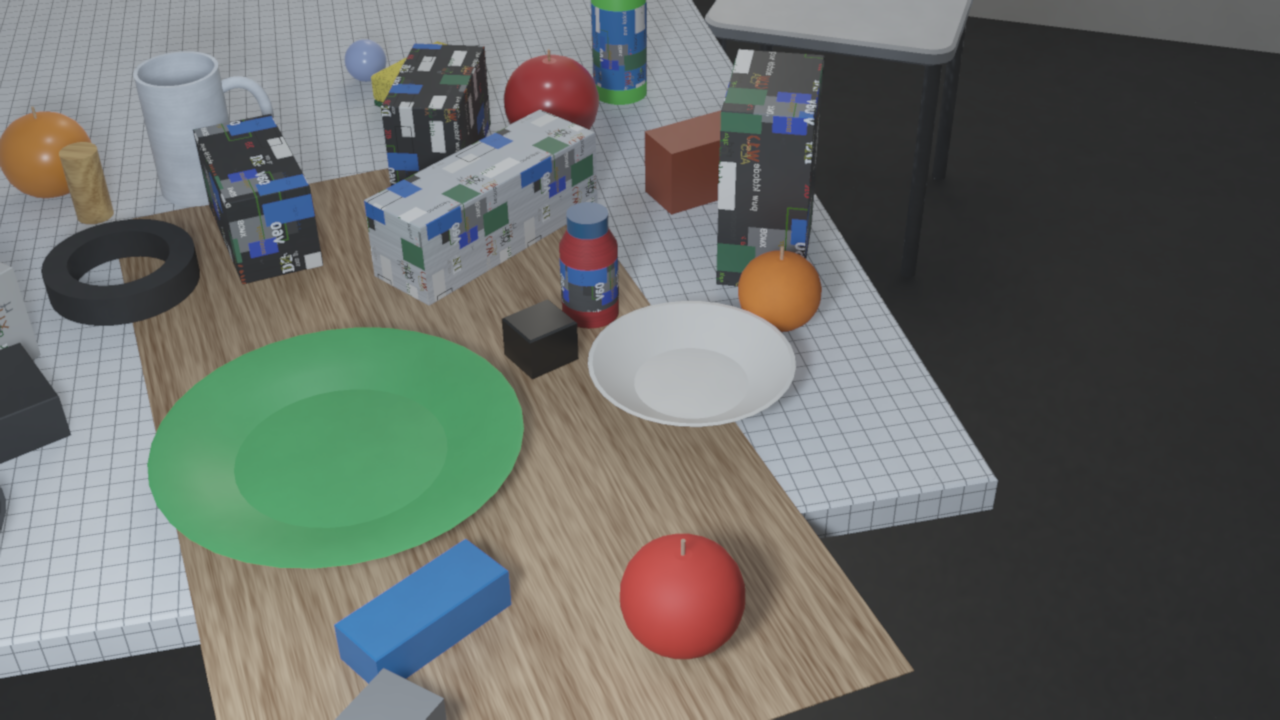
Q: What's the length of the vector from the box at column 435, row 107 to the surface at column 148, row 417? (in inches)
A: 13.9 inches
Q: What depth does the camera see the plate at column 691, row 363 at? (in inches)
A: 40.4 inches
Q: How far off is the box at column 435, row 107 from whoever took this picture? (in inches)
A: 46.5 inches
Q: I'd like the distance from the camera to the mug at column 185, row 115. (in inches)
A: 45.7 inches
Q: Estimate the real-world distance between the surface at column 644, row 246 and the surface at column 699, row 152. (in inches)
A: 3.6 inches
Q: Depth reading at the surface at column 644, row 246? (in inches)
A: 45.6 inches
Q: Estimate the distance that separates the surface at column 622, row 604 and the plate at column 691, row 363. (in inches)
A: 10.6 inches
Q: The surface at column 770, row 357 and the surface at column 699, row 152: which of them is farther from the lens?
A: the surface at column 699, row 152
